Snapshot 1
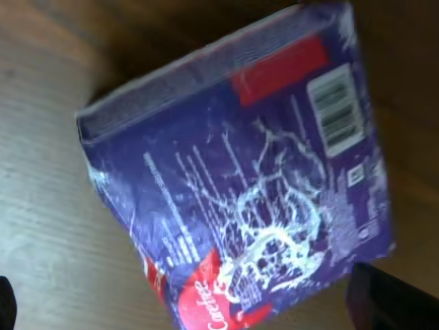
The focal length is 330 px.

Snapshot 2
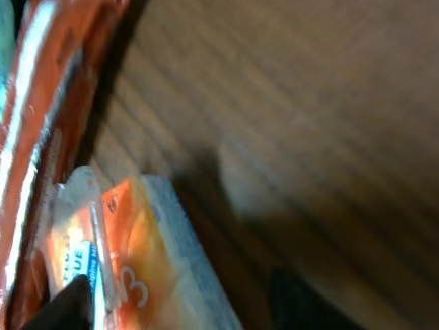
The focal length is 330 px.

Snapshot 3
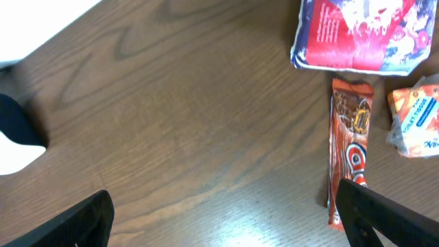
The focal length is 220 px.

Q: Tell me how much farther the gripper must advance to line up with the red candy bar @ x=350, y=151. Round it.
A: 6 in.
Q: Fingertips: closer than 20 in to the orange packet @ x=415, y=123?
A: Yes.
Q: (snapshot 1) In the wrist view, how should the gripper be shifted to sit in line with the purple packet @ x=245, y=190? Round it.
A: Right: 1 in; up: 0 in.
